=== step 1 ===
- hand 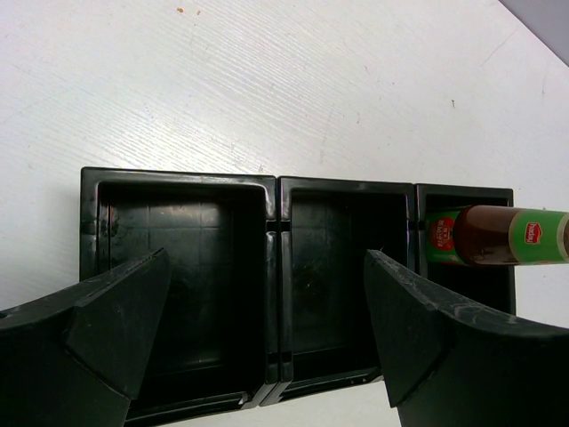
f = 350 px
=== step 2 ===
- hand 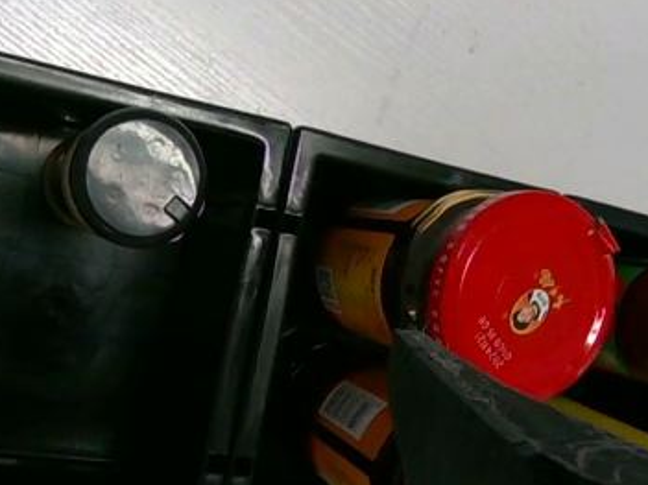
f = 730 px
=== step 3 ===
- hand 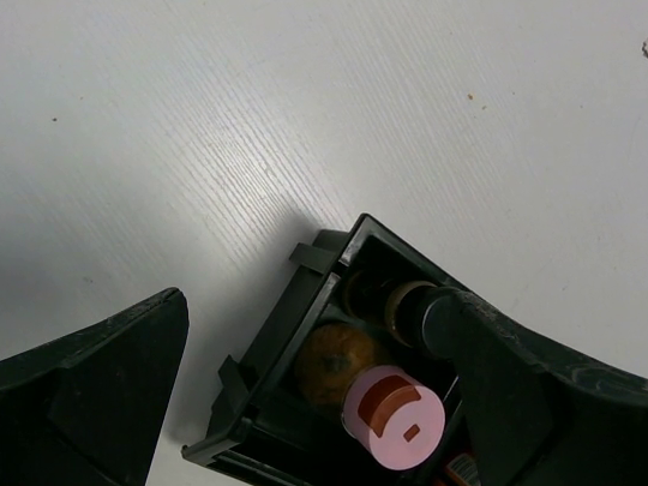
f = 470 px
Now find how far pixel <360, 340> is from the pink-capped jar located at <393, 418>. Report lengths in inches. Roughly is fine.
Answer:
2 in
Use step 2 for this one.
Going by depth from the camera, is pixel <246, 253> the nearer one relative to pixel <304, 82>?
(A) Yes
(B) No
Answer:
(A)
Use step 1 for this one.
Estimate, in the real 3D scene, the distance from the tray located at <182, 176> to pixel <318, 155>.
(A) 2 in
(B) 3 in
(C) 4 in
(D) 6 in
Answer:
(D)
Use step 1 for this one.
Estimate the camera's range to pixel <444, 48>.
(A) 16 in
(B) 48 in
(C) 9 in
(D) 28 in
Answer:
(A)
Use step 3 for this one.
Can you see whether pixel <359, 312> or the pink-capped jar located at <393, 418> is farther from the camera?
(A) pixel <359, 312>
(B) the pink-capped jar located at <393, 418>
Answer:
(A)
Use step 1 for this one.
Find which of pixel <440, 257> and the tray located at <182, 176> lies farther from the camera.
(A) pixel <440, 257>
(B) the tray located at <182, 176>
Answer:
(A)
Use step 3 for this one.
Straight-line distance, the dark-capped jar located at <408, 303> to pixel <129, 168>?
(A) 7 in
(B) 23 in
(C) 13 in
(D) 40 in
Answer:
(A)
